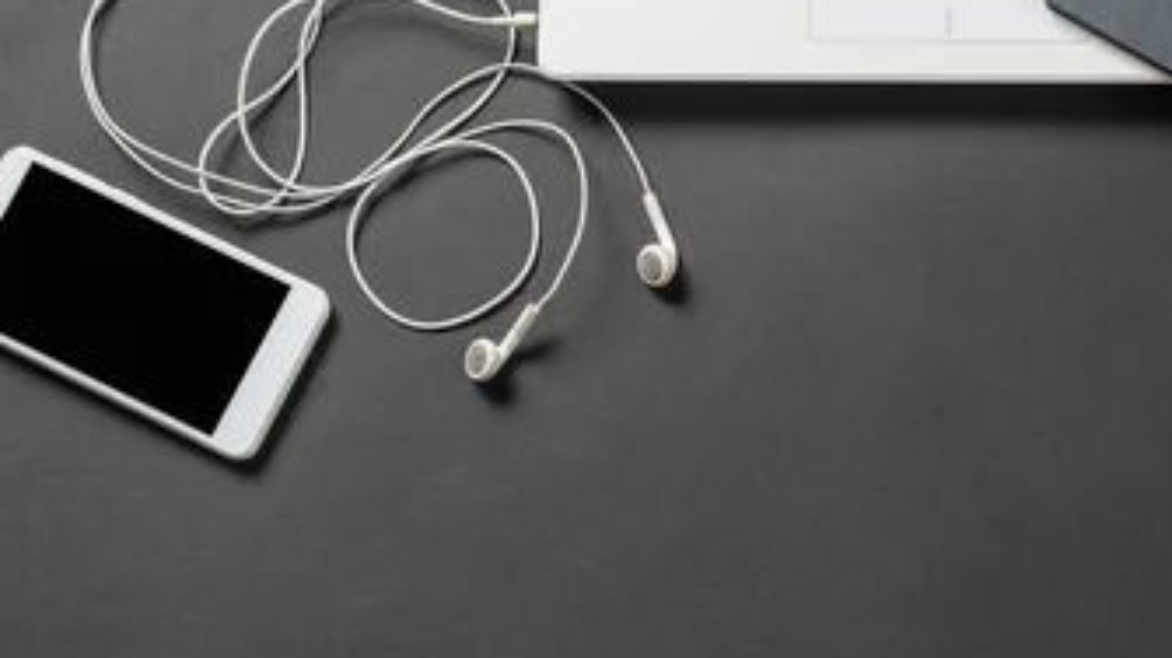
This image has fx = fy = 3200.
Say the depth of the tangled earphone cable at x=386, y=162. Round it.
1.2 m
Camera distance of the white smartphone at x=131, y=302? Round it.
1.2 m
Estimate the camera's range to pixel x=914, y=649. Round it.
1.2 m
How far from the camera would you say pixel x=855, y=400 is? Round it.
1.2 m
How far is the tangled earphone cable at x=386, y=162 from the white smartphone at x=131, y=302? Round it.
0.1 m
